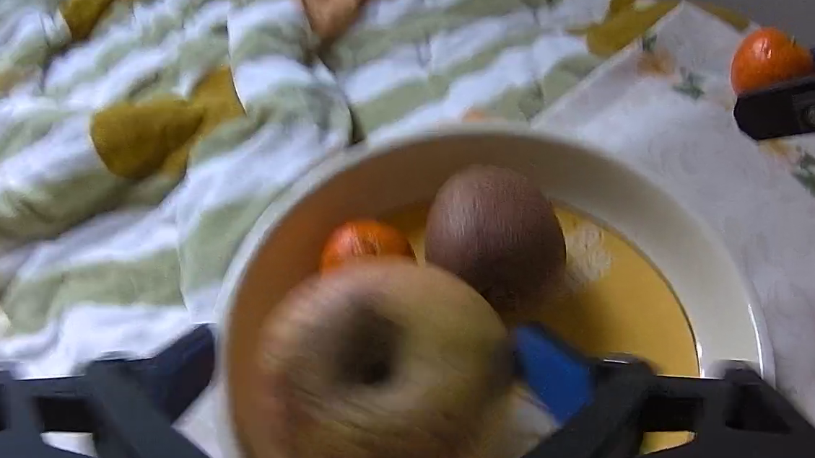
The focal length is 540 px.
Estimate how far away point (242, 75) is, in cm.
54.3
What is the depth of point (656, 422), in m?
0.085
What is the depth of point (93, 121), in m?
0.512
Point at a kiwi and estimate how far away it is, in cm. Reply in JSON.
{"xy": [493, 227], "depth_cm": 17.7}
